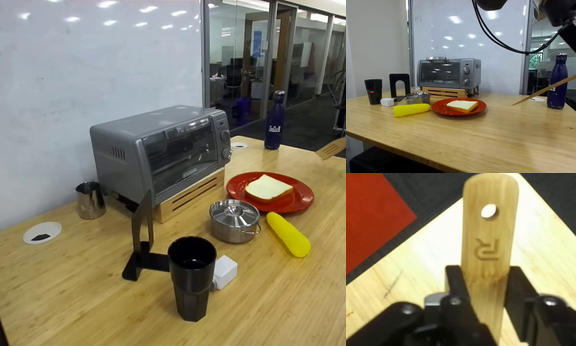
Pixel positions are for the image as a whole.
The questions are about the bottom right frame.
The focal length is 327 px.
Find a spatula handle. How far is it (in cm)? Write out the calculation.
Position in the image: (488, 231)
Edges: (461, 253), (510, 259)
Apparent size = √((510 − 461)² + (259 − 253)²) = 49 px
Actual size ≈ 2.4 cm
Depth = focal length × actual size / apparent size = 327 × 2.4 / 49 = 16.0 cm
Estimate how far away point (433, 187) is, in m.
1.304
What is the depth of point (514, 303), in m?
0.152
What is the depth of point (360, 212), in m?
1.334
